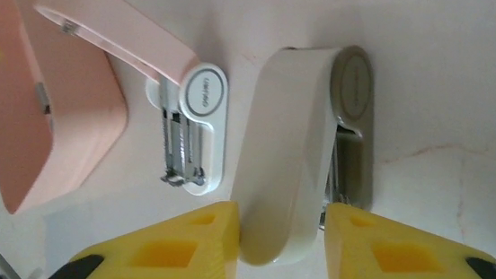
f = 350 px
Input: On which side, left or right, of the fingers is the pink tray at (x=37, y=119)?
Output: left
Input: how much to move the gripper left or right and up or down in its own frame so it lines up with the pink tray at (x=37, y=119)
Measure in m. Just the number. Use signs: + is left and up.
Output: 0.201, -0.077
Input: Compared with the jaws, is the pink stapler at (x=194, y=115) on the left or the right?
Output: left
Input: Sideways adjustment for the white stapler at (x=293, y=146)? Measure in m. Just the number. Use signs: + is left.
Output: -0.003
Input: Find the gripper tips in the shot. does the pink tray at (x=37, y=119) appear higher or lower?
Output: Higher.
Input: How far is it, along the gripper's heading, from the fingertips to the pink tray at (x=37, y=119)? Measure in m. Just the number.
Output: 0.176
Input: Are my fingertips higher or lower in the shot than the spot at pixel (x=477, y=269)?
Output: Higher.
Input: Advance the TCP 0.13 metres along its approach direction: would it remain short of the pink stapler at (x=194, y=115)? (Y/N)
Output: N.
